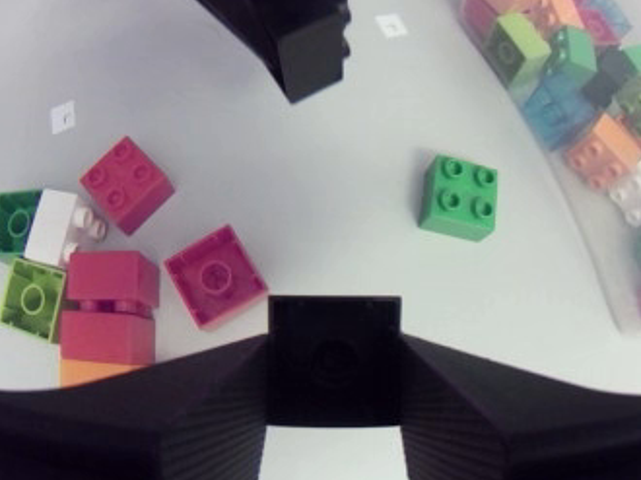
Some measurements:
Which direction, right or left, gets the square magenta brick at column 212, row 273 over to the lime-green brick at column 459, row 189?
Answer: right
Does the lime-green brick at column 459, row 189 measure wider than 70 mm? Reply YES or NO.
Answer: NO
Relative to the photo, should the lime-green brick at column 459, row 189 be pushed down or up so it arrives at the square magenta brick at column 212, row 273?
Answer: down
